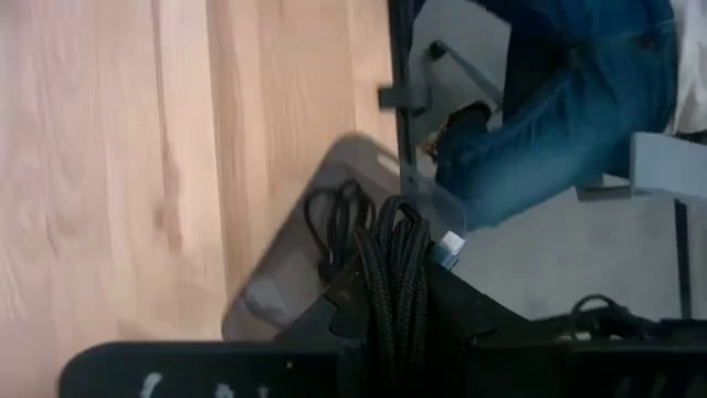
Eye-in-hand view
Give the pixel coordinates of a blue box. There isn't a blue box in this view.
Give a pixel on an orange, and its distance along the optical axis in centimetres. No orange in view, so I can't say.
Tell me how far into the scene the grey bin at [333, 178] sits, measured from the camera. 37.3 cm
